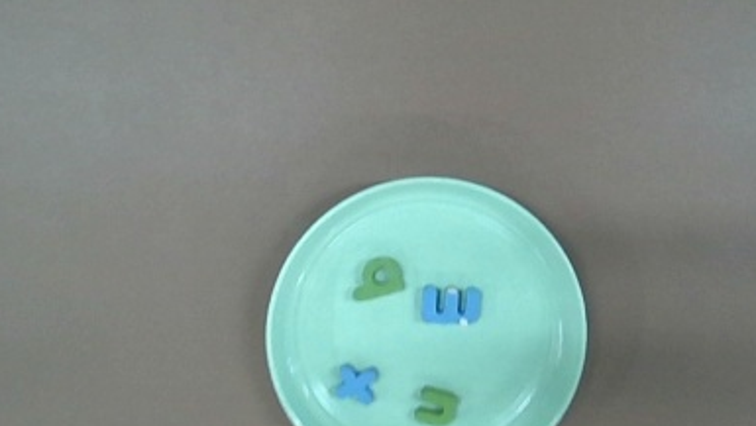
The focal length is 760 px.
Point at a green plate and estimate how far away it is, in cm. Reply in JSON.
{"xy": [429, 334], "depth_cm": 49.5}
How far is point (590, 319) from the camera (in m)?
0.508
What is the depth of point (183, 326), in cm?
48.8
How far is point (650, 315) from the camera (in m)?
0.511
